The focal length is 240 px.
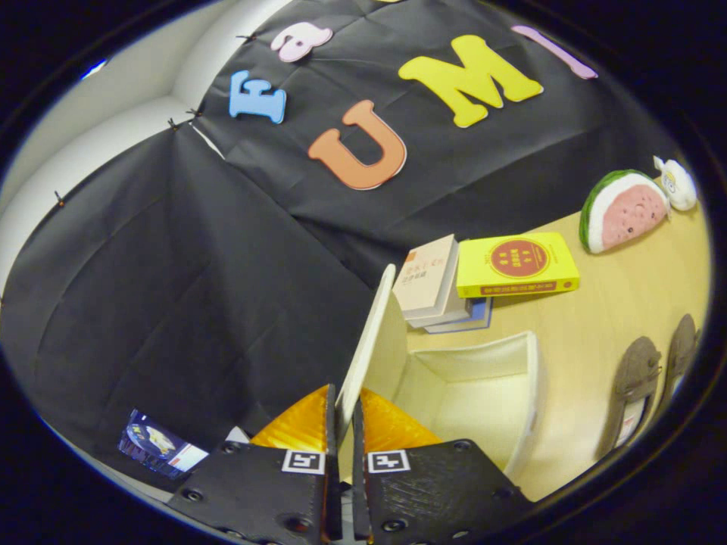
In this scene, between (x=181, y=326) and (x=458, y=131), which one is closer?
(x=458, y=131)

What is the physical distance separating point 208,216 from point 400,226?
784 millimetres

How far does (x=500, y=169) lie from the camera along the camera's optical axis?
0.592 m

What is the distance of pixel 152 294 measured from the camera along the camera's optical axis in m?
0.654

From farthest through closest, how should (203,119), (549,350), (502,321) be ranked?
(203,119) > (502,321) > (549,350)

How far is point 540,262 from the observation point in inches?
16.37

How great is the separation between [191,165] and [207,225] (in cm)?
42.7

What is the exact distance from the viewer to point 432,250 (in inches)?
26.62

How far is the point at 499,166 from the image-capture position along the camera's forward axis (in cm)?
58.4

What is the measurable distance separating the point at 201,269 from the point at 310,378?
0.658 metres

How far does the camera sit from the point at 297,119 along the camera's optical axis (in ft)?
2.423

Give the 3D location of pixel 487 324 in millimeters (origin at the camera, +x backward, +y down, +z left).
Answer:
(-469, 127, -269)

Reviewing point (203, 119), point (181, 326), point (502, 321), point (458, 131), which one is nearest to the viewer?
point (502, 321)

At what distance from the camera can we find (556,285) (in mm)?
374

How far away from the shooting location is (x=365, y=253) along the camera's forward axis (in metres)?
1.042

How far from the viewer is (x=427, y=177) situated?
721 millimetres

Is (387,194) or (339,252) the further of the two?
(339,252)

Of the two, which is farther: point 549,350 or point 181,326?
point 181,326

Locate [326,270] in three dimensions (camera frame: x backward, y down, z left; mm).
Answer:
(-1009, -9, 155)

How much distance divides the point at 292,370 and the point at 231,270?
1.666ft

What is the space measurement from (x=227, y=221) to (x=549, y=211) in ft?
3.923

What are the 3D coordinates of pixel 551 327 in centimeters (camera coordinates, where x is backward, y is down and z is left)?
(-34.8, 11.6, -36.0)

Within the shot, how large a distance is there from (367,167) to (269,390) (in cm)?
102.6
